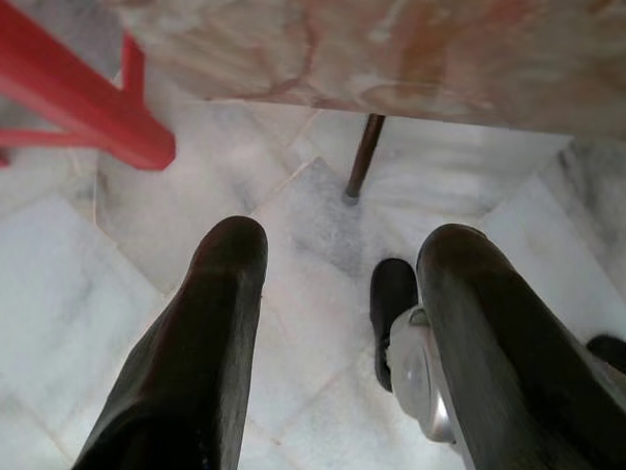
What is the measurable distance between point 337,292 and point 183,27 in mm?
459

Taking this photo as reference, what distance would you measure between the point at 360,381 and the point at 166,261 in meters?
0.362

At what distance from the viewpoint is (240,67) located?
33.4cm

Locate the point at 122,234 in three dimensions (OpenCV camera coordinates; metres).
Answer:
(-0.313, -0.001, 0.683)

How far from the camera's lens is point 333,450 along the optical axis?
2.116 ft

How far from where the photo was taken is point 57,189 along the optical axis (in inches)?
27.36

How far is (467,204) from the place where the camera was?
25.81 inches

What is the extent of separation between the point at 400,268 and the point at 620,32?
444mm

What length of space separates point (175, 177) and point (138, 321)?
241mm

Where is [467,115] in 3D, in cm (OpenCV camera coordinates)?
(13.7, -10.7, 37.0)

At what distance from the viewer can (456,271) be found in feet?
0.273

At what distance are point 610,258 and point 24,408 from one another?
967 millimetres

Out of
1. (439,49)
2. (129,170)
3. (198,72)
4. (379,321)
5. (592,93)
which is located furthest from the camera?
(129,170)

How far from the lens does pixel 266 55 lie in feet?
1.004

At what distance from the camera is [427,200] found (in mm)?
657

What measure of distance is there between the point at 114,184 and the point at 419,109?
0.532 meters

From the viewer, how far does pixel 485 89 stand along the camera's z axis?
31.5 cm

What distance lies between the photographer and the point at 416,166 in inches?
25.97

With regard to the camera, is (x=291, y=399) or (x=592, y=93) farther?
(x=291, y=399)

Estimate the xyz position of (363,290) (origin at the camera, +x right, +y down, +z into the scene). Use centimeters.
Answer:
(7.8, 8.6, 65.6)

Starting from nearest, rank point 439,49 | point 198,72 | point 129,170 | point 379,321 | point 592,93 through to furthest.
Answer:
point 439,49, point 592,93, point 198,72, point 379,321, point 129,170

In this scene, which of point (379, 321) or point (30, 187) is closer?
point (379, 321)

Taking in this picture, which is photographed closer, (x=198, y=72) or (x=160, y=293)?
(x=198, y=72)
